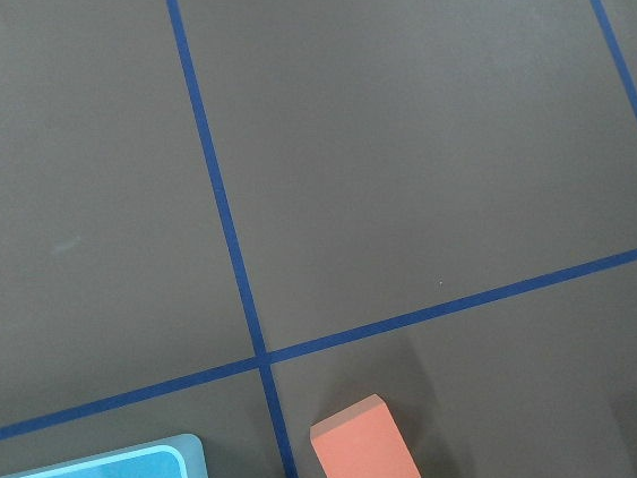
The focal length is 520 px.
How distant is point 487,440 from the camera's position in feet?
1.465

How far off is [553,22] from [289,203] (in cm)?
31.6

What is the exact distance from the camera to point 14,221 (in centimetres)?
46.9

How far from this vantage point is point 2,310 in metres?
0.455

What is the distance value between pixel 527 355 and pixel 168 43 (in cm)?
43.7

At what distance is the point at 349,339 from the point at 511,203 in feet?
0.639

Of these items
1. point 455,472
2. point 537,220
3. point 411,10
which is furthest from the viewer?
point 411,10

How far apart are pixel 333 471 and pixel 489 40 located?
0.415 metres

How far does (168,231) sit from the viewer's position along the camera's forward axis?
18.54 inches

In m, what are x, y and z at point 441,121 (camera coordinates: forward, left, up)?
(0.496, -0.116, 0.110)

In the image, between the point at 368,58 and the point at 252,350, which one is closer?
the point at 252,350

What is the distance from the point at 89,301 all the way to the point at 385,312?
0.259m

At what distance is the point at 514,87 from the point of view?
0.504 meters

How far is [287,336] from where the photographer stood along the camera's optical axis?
18.03 inches

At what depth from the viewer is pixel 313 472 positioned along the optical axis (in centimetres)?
43.8

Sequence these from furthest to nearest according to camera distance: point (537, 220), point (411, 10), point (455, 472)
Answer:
point (411, 10), point (537, 220), point (455, 472)

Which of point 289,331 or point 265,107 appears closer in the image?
point 289,331

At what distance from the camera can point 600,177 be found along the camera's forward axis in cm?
49.1

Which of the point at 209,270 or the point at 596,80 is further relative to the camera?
the point at 596,80

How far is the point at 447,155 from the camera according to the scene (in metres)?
0.490

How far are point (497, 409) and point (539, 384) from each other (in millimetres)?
43

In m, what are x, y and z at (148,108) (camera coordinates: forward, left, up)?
(0.490, 0.158, 0.122)

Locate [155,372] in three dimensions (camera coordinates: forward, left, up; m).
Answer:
(0.450, 0.140, -0.115)
